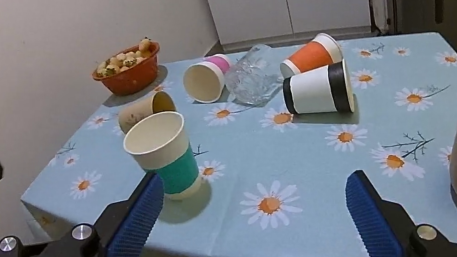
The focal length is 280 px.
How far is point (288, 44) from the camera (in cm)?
181.6
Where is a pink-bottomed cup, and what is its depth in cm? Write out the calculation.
Pixel: (205, 79)
Edges: (185, 71), (225, 82)
Size in pixels = √((225 - 185)² + (82 - 71)²) = 41 px
True size ≈ 7.5 cm
Depth = focal length × true size / size in pixels = 280 × 7.5 / 41 = 51.2 cm
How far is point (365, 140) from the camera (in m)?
0.334
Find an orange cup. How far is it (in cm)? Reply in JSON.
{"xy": [311, 58], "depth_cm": 44.4}
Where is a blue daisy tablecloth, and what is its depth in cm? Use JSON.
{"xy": [302, 166], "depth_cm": 32.7}
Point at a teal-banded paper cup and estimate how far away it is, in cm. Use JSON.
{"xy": [164, 154], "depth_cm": 27.9}
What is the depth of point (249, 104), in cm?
47.3
